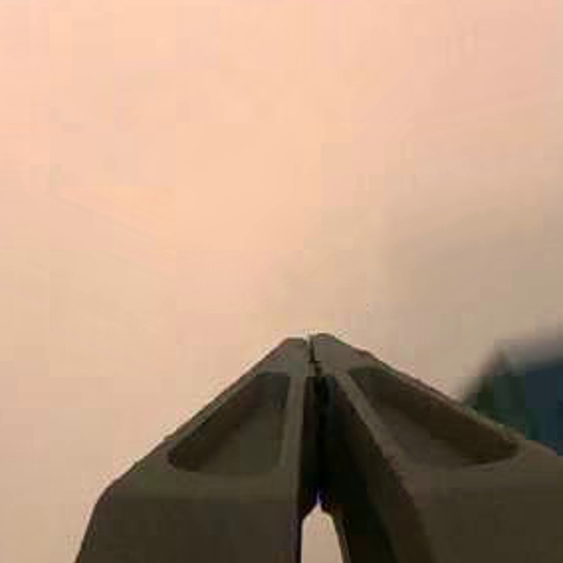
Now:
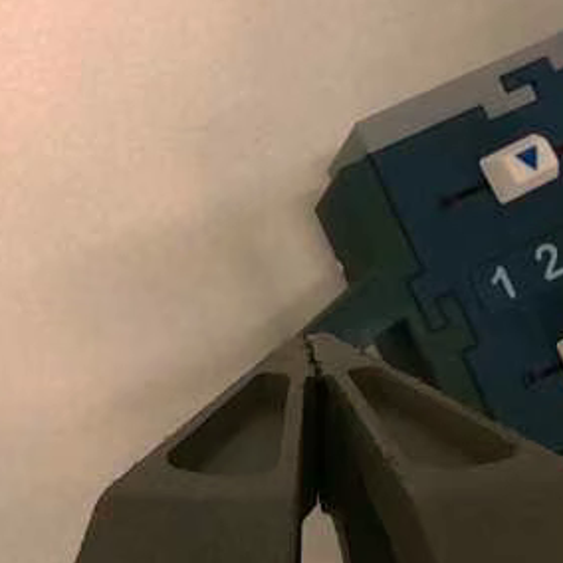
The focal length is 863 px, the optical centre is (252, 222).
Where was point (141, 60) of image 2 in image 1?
[323, 289]
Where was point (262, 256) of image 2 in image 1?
hidden
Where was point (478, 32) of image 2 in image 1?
out of view
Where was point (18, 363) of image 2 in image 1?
hidden
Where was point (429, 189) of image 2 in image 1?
[550, 396]
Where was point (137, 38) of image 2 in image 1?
[322, 273]
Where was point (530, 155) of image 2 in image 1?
out of view
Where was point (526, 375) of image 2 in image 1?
out of view
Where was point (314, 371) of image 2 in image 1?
on the gripper
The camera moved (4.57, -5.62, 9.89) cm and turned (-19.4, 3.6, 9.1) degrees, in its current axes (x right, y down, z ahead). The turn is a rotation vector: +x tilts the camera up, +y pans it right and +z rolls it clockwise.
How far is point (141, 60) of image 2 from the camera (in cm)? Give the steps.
Same point in image 1: (323, 289)
Lens distortion: small
Without the rotation = (323, 289) rotated by (19.4, -3.6, -9.1) degrees = (256, -15)
Disparity in x = 256 − 141 = 115 px
Pixels from centre = 256 − 252 = 4 px
Depth = (focal length × move right − pixels from centre × move ahead) ÷ disparity = (863 × 4.57 − 4 × 9.89) ÷ 115 = (3943.91 − 39.56) ÷ 115 = 3904.35 ÷ 115 = 34.0 cm
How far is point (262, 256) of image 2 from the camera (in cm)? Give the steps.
Same point in image 1: hidden, so can't triangulate
Depth by eye ≈ 33.1 cm
